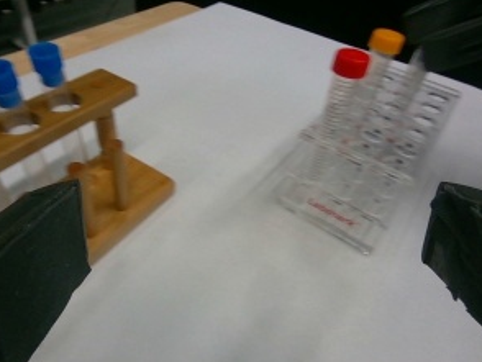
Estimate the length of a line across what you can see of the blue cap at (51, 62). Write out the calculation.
Actual size: about 1.4 cm
Opposite edges: (35, 68), (62, 59)
Size in the image = sqrt((62 - 35)^2 + (68 - 59)^2) = 28 px
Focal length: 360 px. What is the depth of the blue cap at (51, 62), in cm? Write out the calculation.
Depth = focal length * actual size / size in the image = 360 * 1.4 / 28 = 18.0 cm
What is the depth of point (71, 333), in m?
0.202
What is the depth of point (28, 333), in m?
0.068
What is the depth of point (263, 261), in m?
0.249
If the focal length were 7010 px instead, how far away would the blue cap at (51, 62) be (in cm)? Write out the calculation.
Depth = focal length * actual size / size in the image = 7010 * 1.4 / 28 = 350.5 cm
